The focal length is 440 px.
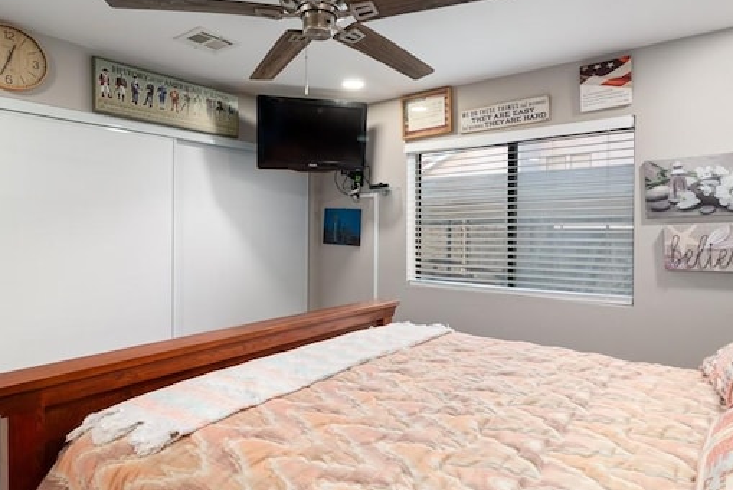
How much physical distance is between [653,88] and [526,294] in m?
1.40

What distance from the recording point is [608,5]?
2058mm

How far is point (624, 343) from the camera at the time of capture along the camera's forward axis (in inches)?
100

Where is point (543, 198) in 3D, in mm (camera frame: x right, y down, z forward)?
(1187, -311, 2933)

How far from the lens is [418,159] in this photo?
3482mm

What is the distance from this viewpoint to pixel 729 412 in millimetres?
1088

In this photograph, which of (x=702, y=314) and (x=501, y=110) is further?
(x=501, y=110)

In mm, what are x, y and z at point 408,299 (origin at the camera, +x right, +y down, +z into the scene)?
(335, 433, 3482)

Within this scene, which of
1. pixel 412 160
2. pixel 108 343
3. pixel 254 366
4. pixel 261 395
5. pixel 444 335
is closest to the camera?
pixel 261 395

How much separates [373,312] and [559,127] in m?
1.64

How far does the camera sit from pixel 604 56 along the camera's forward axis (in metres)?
2.60

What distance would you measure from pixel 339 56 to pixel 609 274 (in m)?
2.11

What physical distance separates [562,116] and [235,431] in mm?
2611

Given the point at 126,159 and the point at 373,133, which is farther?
the point at 373,133

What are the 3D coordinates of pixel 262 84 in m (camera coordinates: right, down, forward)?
(-0.76, -1.18, 3.25)

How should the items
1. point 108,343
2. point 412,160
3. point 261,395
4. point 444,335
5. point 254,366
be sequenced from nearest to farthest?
point 261,395 → point 254,366 → point 444,335 → point 108,343 → point 412,160

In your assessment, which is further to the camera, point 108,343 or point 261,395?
point 108,343

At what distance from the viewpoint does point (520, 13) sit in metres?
2.14

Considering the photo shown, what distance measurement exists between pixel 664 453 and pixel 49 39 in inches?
129

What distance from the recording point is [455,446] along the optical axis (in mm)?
1115

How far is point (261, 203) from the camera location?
11.8ft

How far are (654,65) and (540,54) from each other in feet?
2.00

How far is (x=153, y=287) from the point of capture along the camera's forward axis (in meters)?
2.90
